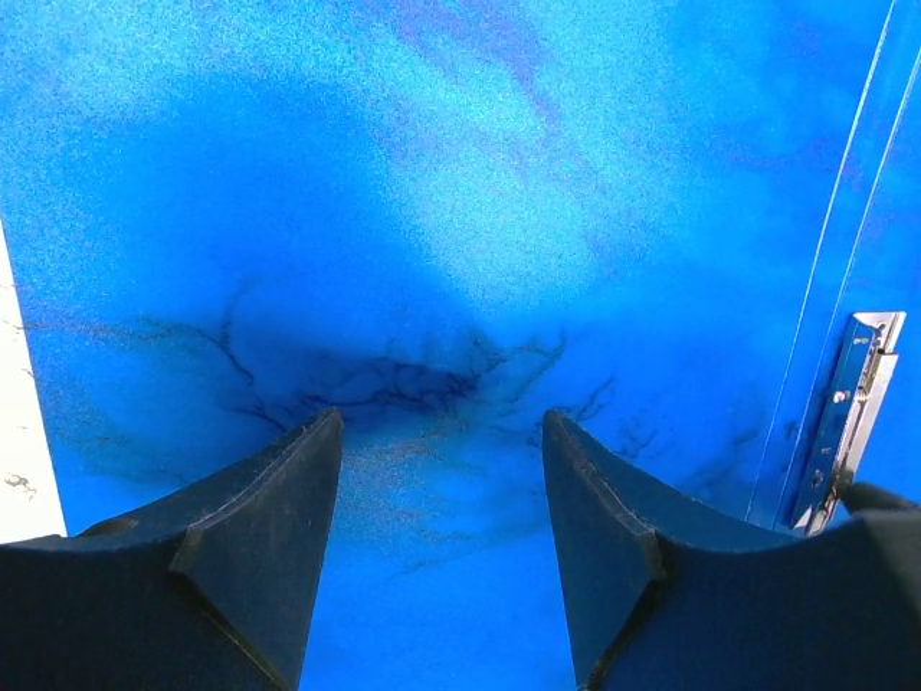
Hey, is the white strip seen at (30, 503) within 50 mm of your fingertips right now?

No

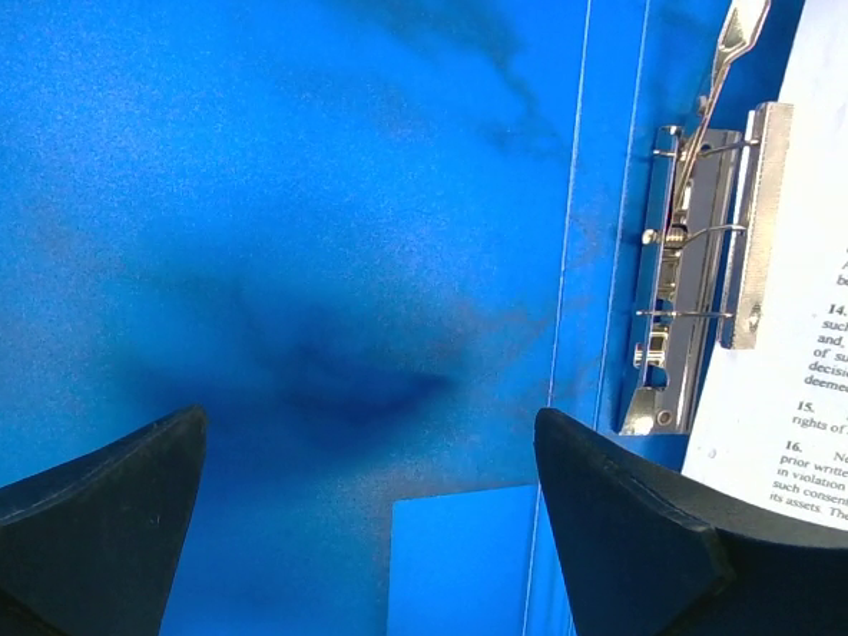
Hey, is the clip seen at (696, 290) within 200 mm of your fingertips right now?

Yes

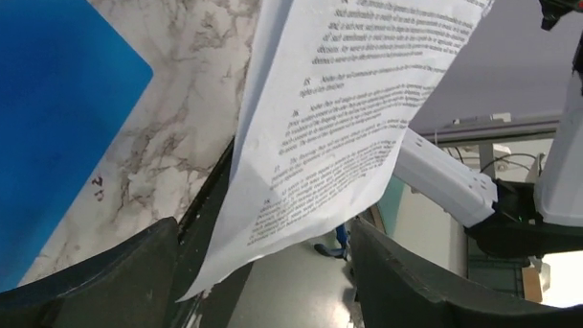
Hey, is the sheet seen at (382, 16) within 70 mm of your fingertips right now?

No

